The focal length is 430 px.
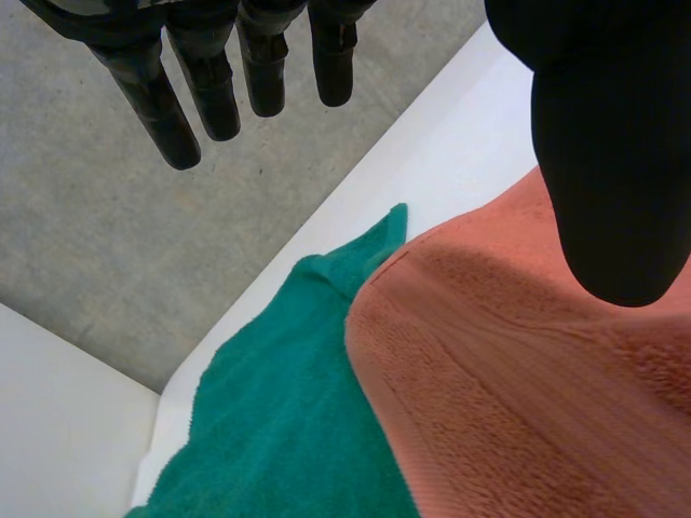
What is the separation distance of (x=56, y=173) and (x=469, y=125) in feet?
1.67

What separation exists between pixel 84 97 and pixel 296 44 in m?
0.28

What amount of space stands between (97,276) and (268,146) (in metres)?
0.30

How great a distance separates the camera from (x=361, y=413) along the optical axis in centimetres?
22.8

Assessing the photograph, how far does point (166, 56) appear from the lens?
1.781 ft

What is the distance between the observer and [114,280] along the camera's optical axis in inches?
23.37

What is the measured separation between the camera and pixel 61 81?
1.700 ft

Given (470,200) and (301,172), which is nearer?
(470,200)

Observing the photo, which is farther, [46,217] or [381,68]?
[381,68]

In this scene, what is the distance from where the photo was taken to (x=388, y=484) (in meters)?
0.19

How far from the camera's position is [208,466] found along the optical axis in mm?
293

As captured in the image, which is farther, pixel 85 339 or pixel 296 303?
pixel 85 339

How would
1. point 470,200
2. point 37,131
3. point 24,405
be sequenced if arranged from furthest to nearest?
point 37,131 → point 24,405 → point 470,200

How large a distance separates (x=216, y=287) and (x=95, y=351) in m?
0.19

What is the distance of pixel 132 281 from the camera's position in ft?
1.97

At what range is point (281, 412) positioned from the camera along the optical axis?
272 millimetres

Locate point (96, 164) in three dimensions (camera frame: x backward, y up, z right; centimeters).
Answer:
(-55.1, 12.9, -32.8)

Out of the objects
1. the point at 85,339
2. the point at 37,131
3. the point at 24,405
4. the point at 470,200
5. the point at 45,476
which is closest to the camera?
the point at 470,200

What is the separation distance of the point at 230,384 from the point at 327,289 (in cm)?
11.8

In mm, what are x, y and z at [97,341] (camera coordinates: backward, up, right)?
(-606, -114, -358)

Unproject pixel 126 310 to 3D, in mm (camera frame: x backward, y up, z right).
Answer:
(-608, -69, -317)

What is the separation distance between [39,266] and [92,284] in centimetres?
6.7

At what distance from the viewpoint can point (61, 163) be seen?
53.9 centimetres
